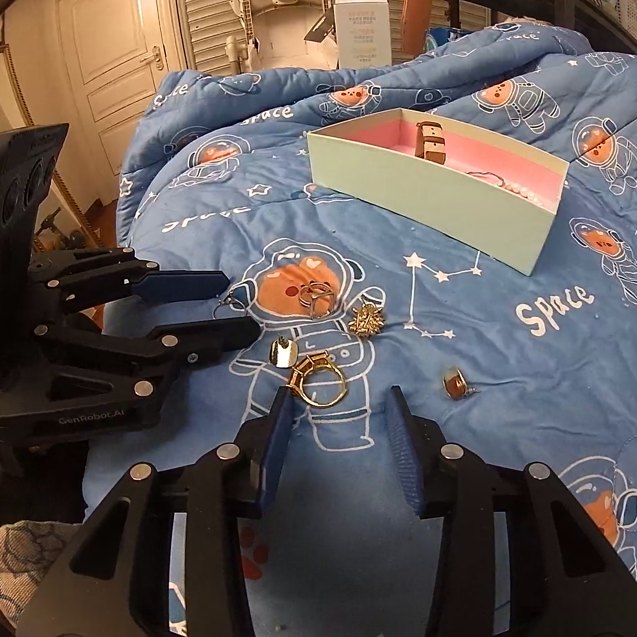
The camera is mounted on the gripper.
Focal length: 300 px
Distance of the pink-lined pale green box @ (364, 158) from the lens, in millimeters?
approximately 200 millimeters
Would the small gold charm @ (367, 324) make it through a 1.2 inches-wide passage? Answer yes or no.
yes
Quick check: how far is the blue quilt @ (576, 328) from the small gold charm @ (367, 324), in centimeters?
approximately 12.7 centimeters
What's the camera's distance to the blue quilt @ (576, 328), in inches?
approximately 5.4 inches
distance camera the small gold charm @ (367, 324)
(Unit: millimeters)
approximately 144 millimeters
